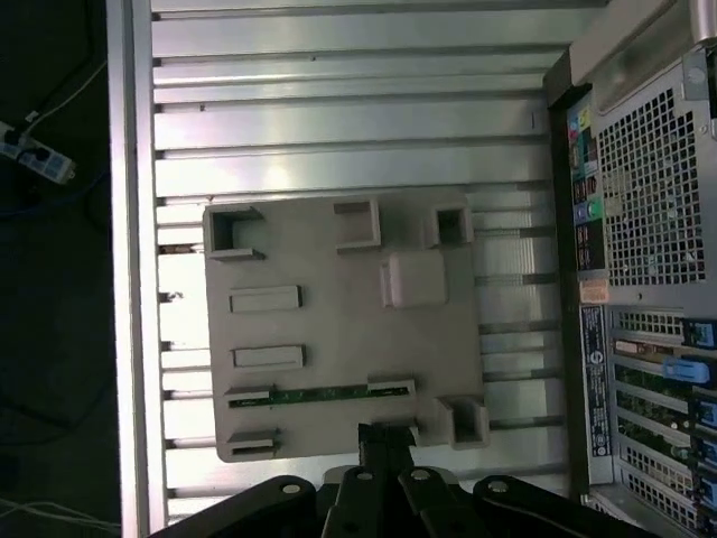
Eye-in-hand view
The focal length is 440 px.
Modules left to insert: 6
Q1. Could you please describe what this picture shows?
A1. A black gripper reaches over a grey board with raised holders and slots, one holding a thin green circuit board, on a ridged metal surface beside an open-backed computer case with a perforated metal panel.

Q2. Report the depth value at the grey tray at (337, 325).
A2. 14.0 inches

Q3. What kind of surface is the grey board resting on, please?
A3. It is resting on a shiny, ridged metal surface.

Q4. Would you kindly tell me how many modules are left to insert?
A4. 6 modules

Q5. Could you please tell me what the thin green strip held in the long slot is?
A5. It looks like a narrow green circuit board, such as a memory module.

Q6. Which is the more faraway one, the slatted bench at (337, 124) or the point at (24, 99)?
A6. the point at (24, 99)

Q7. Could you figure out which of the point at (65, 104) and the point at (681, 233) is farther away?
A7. the point at (65, 104)

